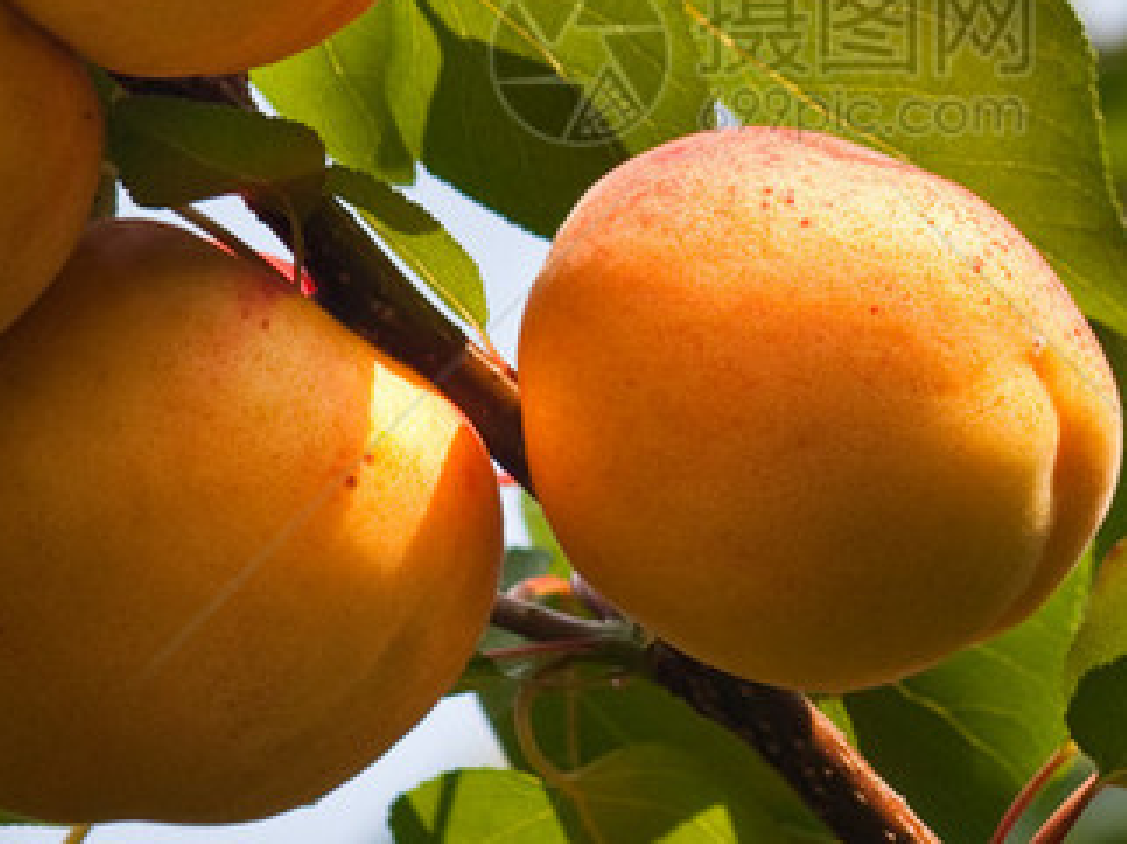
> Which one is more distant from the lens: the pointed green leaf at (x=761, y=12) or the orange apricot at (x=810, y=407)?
The pointed green leaf is more distant.
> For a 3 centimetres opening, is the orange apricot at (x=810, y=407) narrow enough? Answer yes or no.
no
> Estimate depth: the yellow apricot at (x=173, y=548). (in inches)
The depth is 12.2 inches.
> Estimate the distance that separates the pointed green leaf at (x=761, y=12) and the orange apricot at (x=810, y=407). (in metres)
I'd say 0.058 metres.
